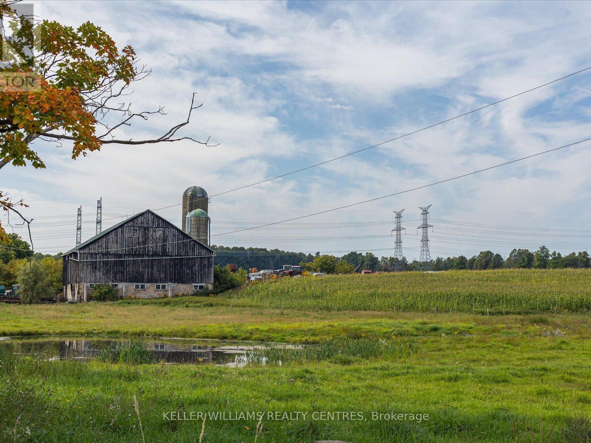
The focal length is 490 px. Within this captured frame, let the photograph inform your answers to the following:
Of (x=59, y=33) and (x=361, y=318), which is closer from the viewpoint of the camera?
(x=59, y=33)

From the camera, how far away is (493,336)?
69.9 ft

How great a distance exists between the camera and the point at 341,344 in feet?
58.7

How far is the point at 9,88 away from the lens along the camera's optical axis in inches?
269

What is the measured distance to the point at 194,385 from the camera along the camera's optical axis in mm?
10463

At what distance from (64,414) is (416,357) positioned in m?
11.7

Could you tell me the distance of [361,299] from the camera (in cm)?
4493

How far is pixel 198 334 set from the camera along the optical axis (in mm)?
24599

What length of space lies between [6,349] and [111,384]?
5.88 meters

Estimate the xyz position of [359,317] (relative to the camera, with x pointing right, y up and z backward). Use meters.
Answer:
(4.27, -6.44, -32.74)

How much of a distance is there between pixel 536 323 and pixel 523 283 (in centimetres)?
2305

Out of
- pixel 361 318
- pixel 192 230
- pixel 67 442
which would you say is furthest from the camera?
pixel 192 230

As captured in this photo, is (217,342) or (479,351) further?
(217,342)

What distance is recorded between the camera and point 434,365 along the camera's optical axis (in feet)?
46.2

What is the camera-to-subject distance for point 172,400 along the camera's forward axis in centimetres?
839

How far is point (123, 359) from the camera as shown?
14.5 metres

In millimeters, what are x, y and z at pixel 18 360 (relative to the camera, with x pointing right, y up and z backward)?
(-6682, -3342, -11820)

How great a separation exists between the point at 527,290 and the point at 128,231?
4014 centimetres

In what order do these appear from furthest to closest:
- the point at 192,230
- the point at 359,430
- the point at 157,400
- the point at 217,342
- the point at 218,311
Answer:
1. the point at 192,230
2. the point at 218,311
3. the point at 217,342
4. the point at 157,400
5. the point at 359,430

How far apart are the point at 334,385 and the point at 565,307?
34031mm

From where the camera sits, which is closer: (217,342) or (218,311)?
(217,342)

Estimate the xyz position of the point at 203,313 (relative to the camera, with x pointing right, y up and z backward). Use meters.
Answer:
(-6.96, -6.96, -37.20)

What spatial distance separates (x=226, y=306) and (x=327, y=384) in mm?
34340
